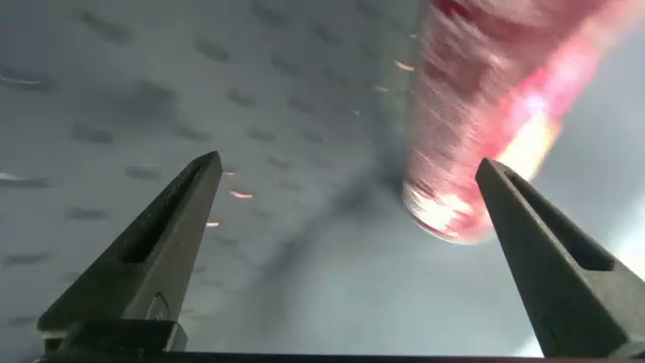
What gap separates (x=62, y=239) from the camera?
11.0 centimetres

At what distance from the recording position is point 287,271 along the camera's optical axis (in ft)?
0.783

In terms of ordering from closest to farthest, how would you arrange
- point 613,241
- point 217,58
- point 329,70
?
1. point 217,58
2. point 329,70
3. point 613,241

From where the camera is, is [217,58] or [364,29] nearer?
[217,58]

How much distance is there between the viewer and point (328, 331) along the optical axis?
214mm

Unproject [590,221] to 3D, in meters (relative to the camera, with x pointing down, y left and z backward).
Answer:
(0.027, -0.189, -0.235)

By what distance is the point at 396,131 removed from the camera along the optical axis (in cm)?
24.5

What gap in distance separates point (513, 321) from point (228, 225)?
181 mm

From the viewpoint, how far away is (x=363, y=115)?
199 millimetres

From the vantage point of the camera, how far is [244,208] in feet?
0.561

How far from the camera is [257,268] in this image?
21.7 cm

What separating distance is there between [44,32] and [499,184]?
0.131 meters

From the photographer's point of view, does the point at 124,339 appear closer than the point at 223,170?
Yes

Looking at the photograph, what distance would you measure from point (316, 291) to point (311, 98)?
5.36 inches

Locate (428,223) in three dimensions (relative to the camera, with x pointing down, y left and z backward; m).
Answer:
(0.028, -0.073, -0.233)

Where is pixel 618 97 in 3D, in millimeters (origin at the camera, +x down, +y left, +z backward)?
(-76, -261, -295)

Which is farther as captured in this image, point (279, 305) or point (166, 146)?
point (279, 305)

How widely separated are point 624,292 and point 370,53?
0.138 meters

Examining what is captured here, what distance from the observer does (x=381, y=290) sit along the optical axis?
0.224 meters

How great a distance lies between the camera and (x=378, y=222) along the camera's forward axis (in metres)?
0.252

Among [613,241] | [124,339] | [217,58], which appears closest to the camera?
[124,339]

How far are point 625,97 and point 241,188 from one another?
34.4 centimetres

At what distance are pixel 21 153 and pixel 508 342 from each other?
24.4 centimetres
